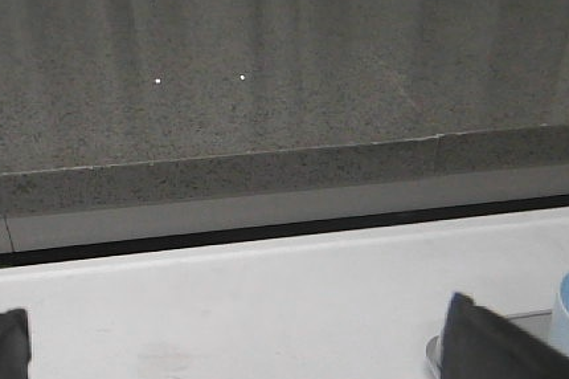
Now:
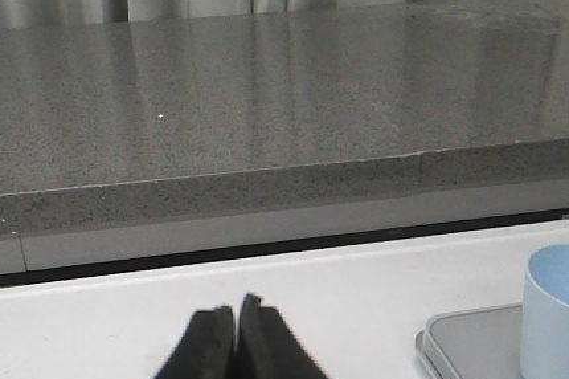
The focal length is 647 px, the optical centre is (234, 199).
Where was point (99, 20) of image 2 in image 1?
out of view
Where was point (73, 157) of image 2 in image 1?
[62, 130]
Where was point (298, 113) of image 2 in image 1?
[307, 81]
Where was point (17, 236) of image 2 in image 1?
[2, 217]
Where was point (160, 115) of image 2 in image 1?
[157, 81]
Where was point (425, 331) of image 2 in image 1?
[439, 338]
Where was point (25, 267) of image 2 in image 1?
[11, 248]
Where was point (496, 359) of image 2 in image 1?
out of view
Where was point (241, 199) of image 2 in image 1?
[243, 182]
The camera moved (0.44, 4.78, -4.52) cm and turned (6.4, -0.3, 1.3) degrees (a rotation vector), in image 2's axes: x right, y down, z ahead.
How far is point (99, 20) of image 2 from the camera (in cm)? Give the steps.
In image 1: out of view, so can't triangulate
Depth by eye ≈ 112.2 cm
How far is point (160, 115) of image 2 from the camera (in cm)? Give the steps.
In image 1: (157, 81)
Lens distortion: small
With the camera's turn undone = (157, 81) rotated by (-6.4, 0.3, -1.3) degrees = (160, 156)
Parallax in y = 156 - 115 = 41 px
Pixels from centre = 156 - 199 = -43 px
Depth = (focal length * move down - pixels from centre * move ahead) / parallax = (647 * 4.78 - (-43) * (-4.52)) / 41 = (3092.66 - 194.36) / 41 = 2898.3 / 41 = 70.7 cm
